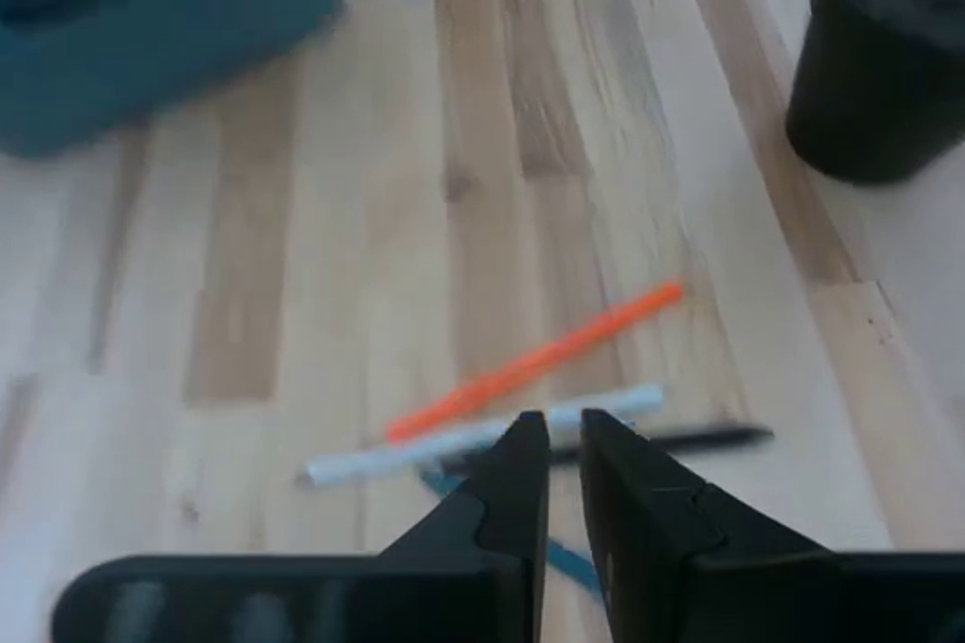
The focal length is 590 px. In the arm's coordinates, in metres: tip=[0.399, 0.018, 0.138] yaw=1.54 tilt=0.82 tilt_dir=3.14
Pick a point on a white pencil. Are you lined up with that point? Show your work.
White pencil: at (632, 401)
Going straight down, the gripper lands at: (541, 534)
Error right in the image: about 0.043 m
Error up in the image: about 0.058 m
Image right, in the arm's axes = (cos(yaw), sin(yaw)) = (cos(1.54), sin(1.54)) = (0.031, 1.000)
Image up, in the arm's axes = (-sin(yaw), cos(yaw)) = (-1.000, 0.031)
Move = error right * image right + error up * image up = 0.043 * (0.031, 1.000) + 0.058 * (-1.000, 0.031) = (-0.057, 0.045) m
Goal = tip + move = (0.399, 0.018) + (-0.057, 0.045) = (0.342, 0.063) m
Length of the move = sqrt((-0.057)^2 + 0.045^2) = 0.073 m
Lined up (within 0.02 m)? 0.073 >= 0.02, so no
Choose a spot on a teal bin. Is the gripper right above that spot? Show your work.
Teal bin: at (47, 69)
Going straight down, the gripper lands at: (541, 534)
Error right in the image: about -0.253 m
Error up in the image: about 0.223 m
Image right, in the arm's axes = (cos(yaw), sin(yaw)) = (cos(1.54), sin(1.54)) = (0.031, 1.000)
Image up, in the arm's axes = (-sin(yaw), cos(yaw)) = (-1.000, 0.031)
Move = error right * image right + error up * image up = -0.253 * (0.031, 1.000) + 0.223 * (-1.000, 0.031) = (-0.231, -0.246) m
Goal = tip + move = (0.399, 0.018) + (-0.231, -0.246) = (0.168, -0.228) m
Length of the move = sqrt((-0.231)^2 + (-0.246)^2) = 0.337 m
Lined up (within 0.02 m)? 0.337 >= 0.02, so no
